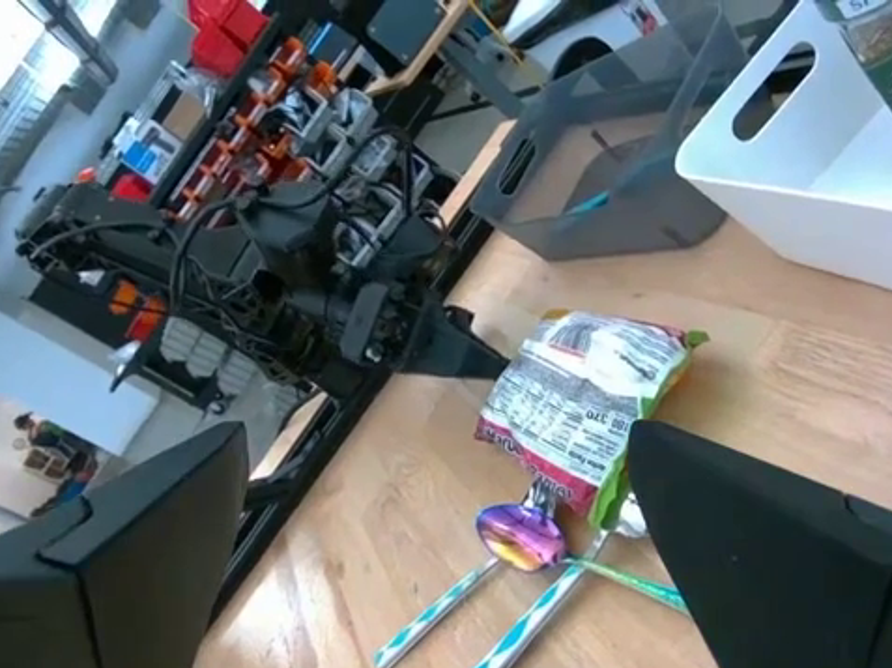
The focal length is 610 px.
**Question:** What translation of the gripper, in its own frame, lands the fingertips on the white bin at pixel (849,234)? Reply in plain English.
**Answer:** 18.2 cm right, 1.1 cm up and 14.9 cm forward in the hand's frame.

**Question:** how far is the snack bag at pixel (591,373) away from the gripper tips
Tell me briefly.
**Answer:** Close to 27.3 cm.

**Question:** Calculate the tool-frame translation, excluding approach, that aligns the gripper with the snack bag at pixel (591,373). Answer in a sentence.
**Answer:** The alignment correction needed for the snack bag at pixel (591,373) in gripper coordinates is 11.6 cm right and 8.7 cm down.

